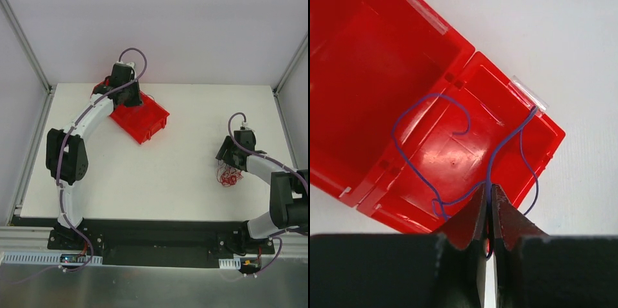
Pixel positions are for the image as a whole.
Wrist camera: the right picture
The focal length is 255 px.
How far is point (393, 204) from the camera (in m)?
0.248
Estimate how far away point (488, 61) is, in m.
0.219
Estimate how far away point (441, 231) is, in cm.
7.9
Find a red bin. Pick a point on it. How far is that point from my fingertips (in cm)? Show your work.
Where the fingertips would meet: at (489, 189), depth ≈ 14.9 cm
Red bin: at (368, 85), depth ≈ 25.4 cm
Ahead = object depth - fingertip depth = 25.4 - 14.9 = 10.5 cm
Right of the fingertips ≈ -12.3 cm
Down from the fingertips ≈ -9.2 cm
Total distance = √(ahead² + right² + down²) = √(10.5² + (-12.3)² + (-9.2)²) = 18.6 cm
